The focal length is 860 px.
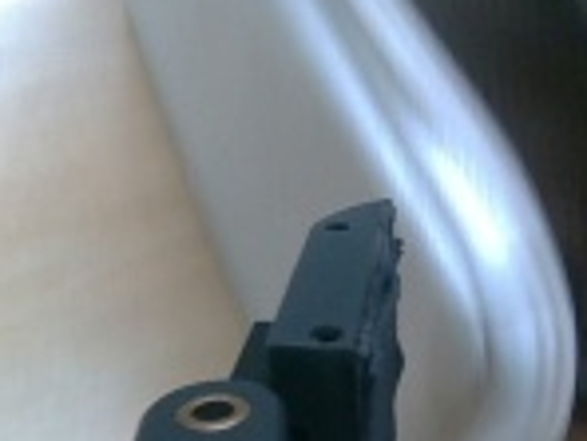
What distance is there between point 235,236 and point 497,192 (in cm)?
10.4

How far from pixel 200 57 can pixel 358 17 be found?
0.08 meters

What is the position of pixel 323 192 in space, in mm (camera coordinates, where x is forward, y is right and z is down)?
(157, 6, -5)

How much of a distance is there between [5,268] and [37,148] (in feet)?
0.13

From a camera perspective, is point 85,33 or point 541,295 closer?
point 541,295

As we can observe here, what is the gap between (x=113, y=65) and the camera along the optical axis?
26.6 centimetres

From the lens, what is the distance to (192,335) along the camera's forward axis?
214mm

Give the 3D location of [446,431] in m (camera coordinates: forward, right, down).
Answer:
(0.133, 0.024, 0.033)

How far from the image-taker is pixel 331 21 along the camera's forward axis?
14.7 cm

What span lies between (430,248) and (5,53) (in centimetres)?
17.4

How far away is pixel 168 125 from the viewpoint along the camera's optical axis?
0.841ft

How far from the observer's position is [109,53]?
0.27 m

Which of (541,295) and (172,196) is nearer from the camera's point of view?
(541,295)

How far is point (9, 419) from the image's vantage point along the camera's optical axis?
0.19 m

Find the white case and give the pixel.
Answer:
[394, 184]

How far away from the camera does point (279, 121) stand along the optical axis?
17.3cm

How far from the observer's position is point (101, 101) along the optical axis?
0.840 feet
